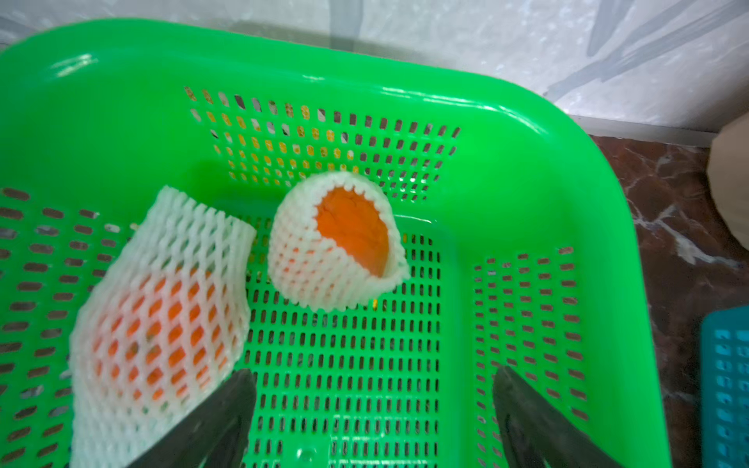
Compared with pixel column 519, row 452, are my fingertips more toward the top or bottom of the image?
top
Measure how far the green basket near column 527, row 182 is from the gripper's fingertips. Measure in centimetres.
11.2
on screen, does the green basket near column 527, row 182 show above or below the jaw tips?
above
